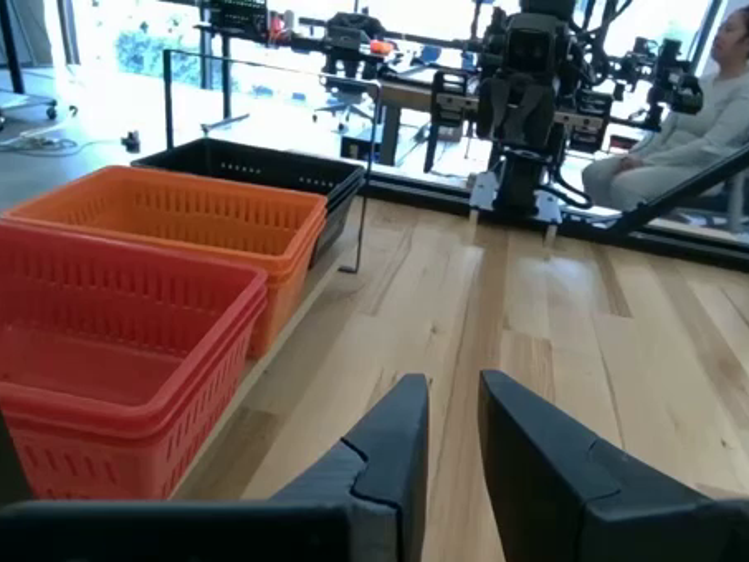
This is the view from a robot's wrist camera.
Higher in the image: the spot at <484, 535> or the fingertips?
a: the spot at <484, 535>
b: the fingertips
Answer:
b
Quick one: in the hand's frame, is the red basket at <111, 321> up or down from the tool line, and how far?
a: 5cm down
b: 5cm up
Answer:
a
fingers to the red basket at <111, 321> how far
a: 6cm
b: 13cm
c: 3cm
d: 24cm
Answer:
d
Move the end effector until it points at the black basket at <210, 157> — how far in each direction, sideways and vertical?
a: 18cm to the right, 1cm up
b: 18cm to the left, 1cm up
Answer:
b
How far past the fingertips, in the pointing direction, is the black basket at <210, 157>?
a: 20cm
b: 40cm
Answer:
b
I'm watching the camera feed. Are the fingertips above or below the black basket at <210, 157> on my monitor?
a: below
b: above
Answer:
a
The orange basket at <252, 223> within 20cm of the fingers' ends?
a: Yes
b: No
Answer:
b
